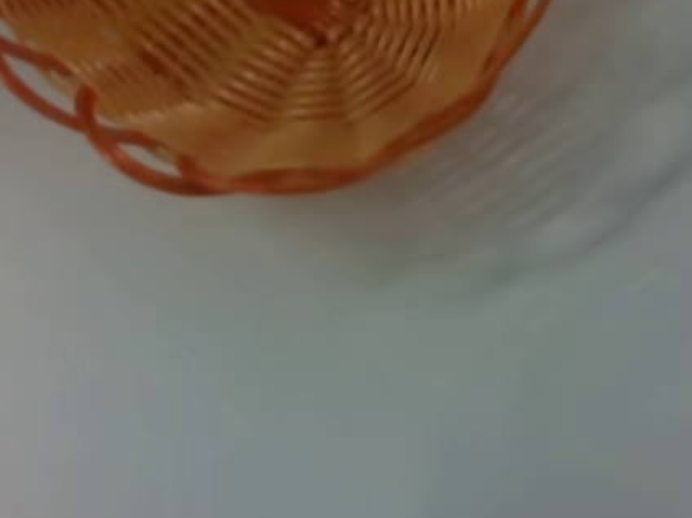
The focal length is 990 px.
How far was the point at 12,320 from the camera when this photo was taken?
27.0 cm

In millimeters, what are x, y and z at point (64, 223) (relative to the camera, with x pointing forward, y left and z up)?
(274, 76, 9)

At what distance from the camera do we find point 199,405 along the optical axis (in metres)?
0.253

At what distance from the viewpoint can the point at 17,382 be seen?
0.869 ft

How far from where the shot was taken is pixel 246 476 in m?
0.245

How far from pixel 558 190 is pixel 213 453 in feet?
0.356

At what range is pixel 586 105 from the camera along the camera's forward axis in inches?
9.90

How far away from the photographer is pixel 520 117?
0.254m

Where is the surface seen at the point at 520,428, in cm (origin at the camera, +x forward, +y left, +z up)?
(23.4, -4.2, -4.1)

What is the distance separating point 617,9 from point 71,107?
0.149m

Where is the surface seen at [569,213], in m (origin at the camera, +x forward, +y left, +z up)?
(0.245, -0.055, 0.011)

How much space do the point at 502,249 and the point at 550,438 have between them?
0.048 meters

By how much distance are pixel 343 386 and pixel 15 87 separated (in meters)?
0.127

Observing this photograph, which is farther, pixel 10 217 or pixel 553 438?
pixel 10 217

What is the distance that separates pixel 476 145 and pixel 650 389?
0.075 m

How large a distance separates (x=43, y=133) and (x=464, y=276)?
125 millimetres

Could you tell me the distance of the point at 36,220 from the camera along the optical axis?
0.276 meters

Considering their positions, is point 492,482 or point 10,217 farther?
point 10,217

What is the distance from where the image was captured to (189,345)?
25.8 centimetres

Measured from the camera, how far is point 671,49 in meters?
0.251
